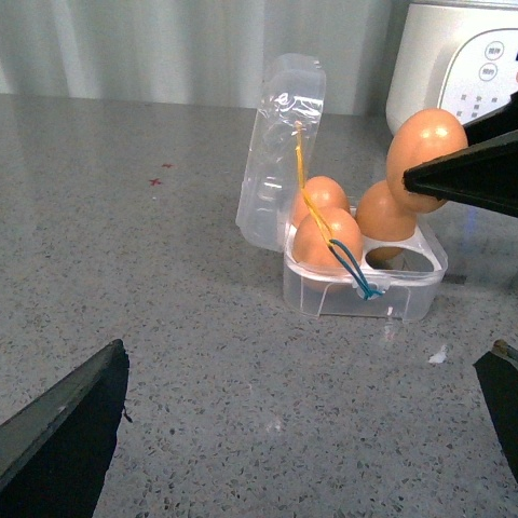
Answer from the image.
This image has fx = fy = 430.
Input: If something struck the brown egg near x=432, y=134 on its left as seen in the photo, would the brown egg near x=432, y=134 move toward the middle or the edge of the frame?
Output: the edge
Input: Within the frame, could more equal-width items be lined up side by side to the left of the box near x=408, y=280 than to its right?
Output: yes
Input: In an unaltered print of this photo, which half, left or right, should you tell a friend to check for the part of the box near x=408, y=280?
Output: right
